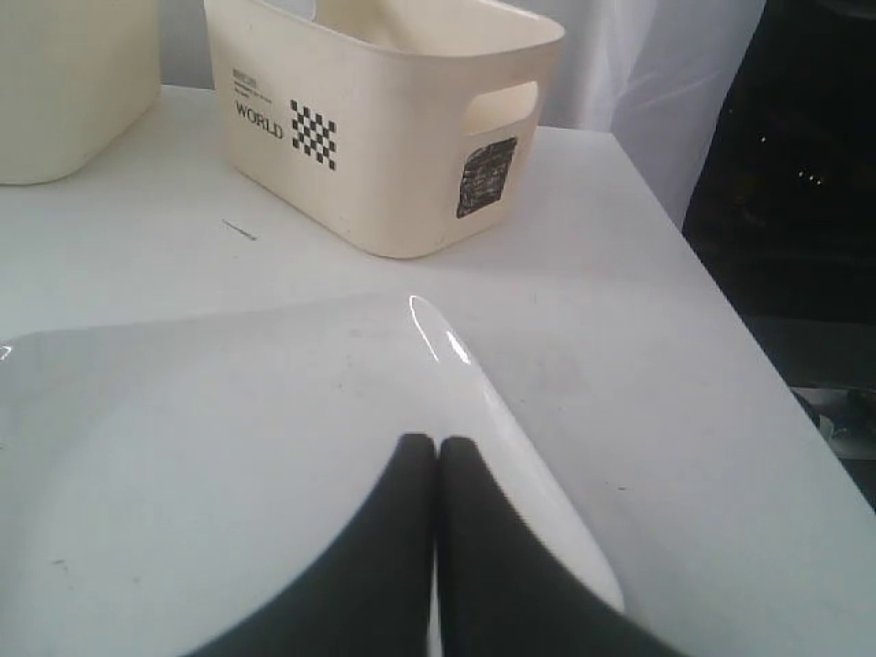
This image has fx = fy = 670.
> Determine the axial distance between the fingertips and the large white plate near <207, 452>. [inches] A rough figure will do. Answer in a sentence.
The approach-axis offset between the TCP and the large white plate near <207, 452> is 7 in.
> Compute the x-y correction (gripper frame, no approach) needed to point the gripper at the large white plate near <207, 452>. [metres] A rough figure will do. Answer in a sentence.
The alignment correction needed for the large white plate near <207, 452> in the gripper frame is 0.10 m left and 0.11 m down.
